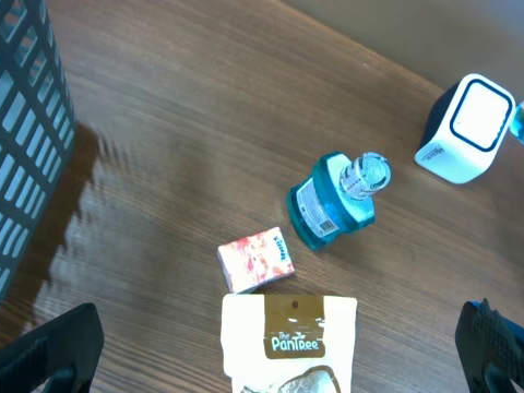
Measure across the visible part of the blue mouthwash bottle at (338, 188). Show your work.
Actual size ≈ 7.2 cm
Opposite edges: (323, 157), (357, 229)
Apparent size = √((357 − 323)² + (229 − 157)²) = 80 px
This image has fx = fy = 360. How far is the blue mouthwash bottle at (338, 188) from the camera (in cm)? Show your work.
Distance from the camera = focal length × actual size ÷ apparent size = 360 × 7.2 ÷ 80 = 32.4 cm
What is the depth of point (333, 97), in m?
0.51
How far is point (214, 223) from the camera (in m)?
0.41
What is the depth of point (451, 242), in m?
0.49
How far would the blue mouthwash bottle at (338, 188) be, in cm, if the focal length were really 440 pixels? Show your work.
Distance from the camera = focal length × actual size ÷ apparent size = 440 × 7.2 ÷ 80 = 39.6 cm
